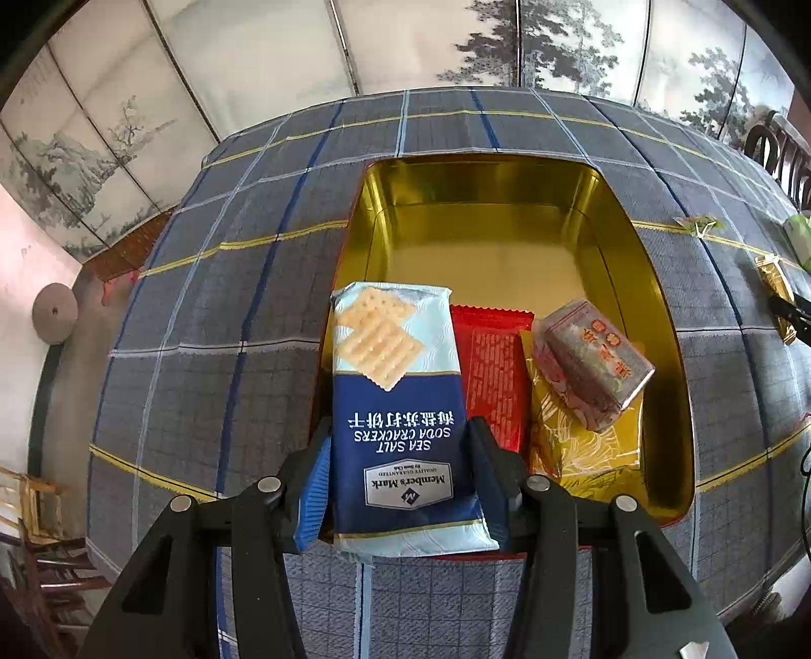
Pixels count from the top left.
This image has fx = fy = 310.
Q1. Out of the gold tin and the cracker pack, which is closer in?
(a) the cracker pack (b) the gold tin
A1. a

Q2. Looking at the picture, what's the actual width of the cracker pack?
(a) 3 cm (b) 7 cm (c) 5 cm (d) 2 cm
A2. c

